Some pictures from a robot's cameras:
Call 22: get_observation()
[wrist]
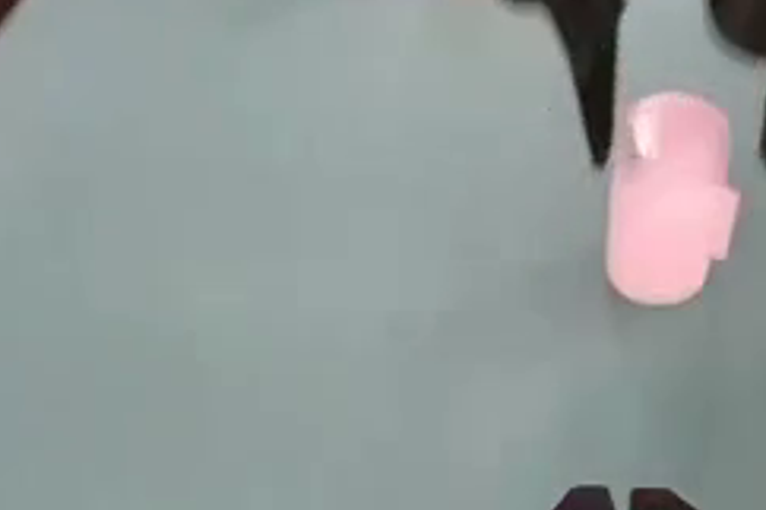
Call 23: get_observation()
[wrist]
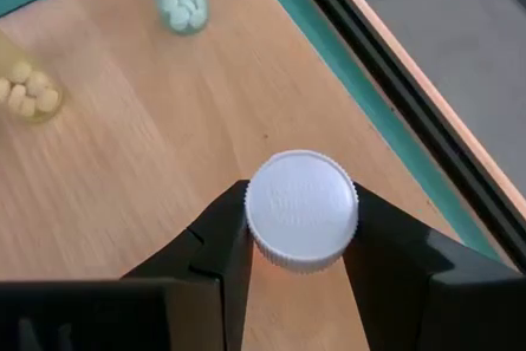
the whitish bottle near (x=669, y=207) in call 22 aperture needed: 3.7 cm
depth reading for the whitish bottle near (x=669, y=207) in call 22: 29.0 cm
